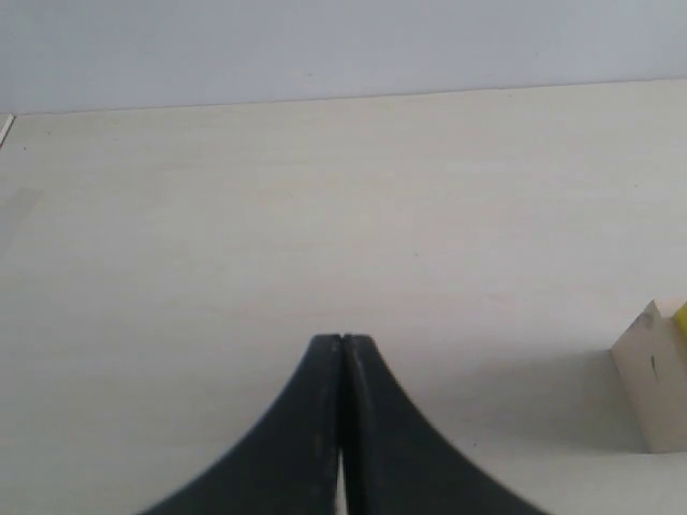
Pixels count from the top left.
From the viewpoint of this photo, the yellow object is 35 centimetres away.
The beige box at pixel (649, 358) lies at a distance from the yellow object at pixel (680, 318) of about 4 centimetres.
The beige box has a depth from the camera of 37 centimetres.
